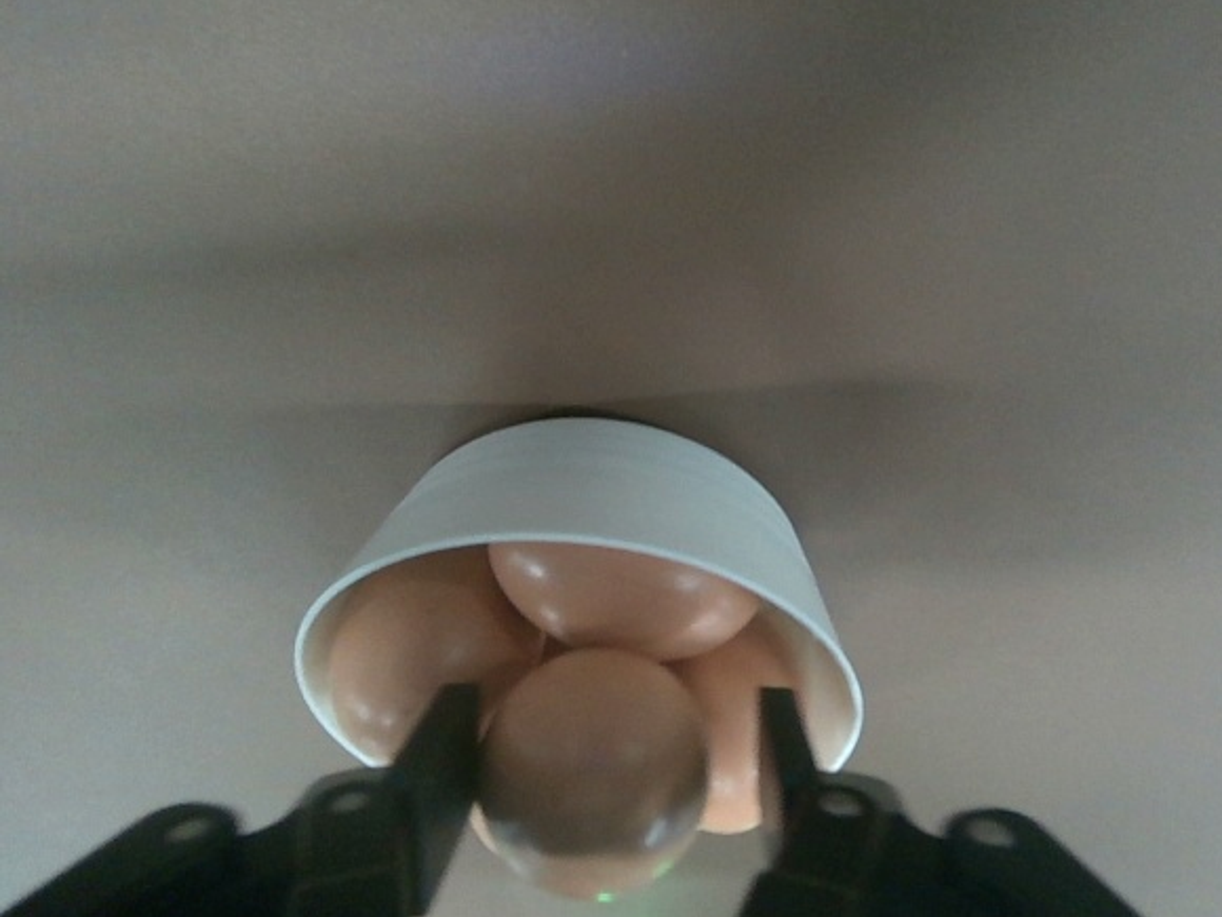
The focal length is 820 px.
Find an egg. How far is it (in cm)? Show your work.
Pixel: (593, 762)
Opposite edges: (484, 762), (706, 785)
Size in pixels = sqrt((706 - 484)^2 + (785 - 762)^2) = 223 px
Actual size: about 4.0 cm
Distance from the camera = focal length * actual size / size in pixels = 820 * 4.0 / 223 = 14.7 cm
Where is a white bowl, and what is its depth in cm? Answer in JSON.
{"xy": [580, 490], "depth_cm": 14.8}
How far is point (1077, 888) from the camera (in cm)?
9.6
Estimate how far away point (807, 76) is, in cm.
12.9
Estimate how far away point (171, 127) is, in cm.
13.8
